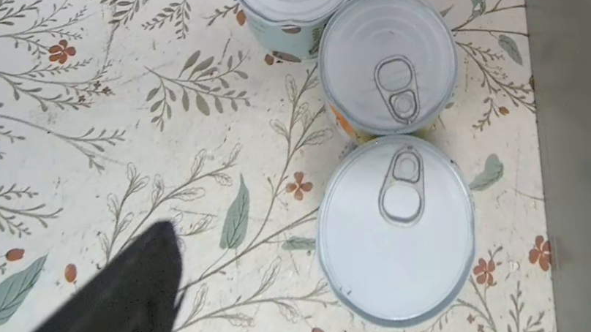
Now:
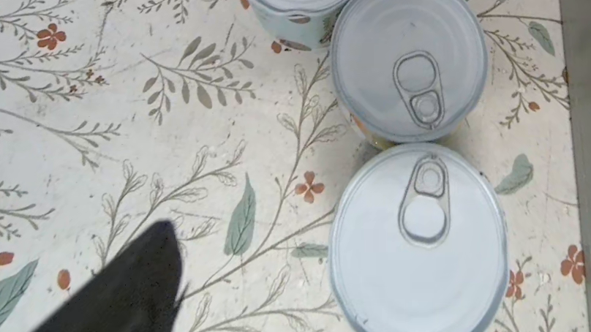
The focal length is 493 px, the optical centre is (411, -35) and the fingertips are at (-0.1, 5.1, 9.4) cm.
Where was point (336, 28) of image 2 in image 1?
[323, 38]
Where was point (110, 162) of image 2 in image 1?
[115, 165]
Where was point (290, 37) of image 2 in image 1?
[282, 49]
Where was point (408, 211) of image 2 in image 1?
[387, 195]
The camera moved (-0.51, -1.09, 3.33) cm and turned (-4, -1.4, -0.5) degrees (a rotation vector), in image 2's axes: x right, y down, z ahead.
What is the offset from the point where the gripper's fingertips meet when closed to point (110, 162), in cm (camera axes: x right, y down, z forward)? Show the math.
Same point in image 1: (115, 165)
Lens distortion: small
Without the rotation = (115, 165) rotated by (4, 1.4, 0.5) degrees = (137, 121)
Parallax in y = 121 - 162 = -41 px
Pixels from centre = 121 - (-35) = 156 px
Depth = (focal length * move down - pixels from centre * move ahead) / parallax = (493 * (-1.09) - 156 * 3.33) / (-41) = (-537.37 - 519.48) / (-41) = -1056.85 / (-41) = 25.8 cm
Right of the camera: about -15.8 cm
Down from the camera: about 9.7 cm
Offset = (right, down, depth) - fingertips = (-15.8, 9.7, 25.8) - (-0.1, 5.1, 9.4) = (-15.7, 4.6, 16.4) cm
Between the fingers? no
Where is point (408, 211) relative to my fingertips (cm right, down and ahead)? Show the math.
Same point in image 1: (387, 195)
Lens distortion: small
Without the rotation = (387, 195) rotated by (4, 1.4, 0.5) degrees = (398, 154)
Parallax in y = 154 - 211 = -57 px
Pixels from centre = 154 - (-35) = 189 px
Depth = (focal length * move down - pixels from centre * move ahead) / parallax = (493 * (-1.09) - 189 * 3.33) / (-57) = (-537.37 - 629.37) / (-57) = -1166.74 / (-57) = 20.5 cm
Right of the camera: about -0.1 cm
Down from the camera: about 9.5 cm
Offset = (right, down, depth) - fingertips = (-0.1, 9.5, 20.5) - (-0.1, 5.1, 9.4) = (0.0, 4.4, 11.1) cm
Between the fingers? no
